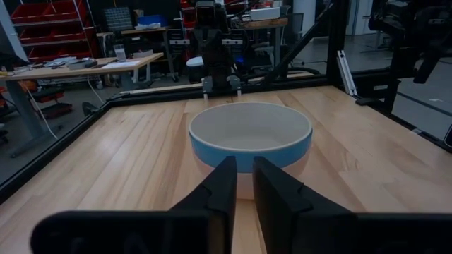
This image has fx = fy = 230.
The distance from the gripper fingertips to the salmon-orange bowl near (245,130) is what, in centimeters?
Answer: It measures 28.9 centimeters.
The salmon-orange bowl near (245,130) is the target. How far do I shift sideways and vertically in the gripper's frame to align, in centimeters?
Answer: The gripper should go 2.0 centimeters to the right and 8.3 centimeters down.
